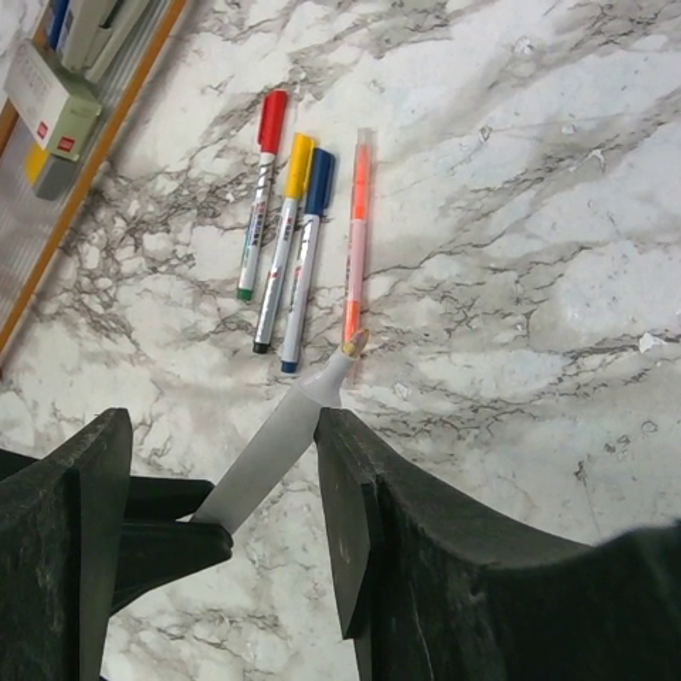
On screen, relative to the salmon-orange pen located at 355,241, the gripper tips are lower.
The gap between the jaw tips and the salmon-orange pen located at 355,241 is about 9.4 inches.
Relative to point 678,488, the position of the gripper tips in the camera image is higher.
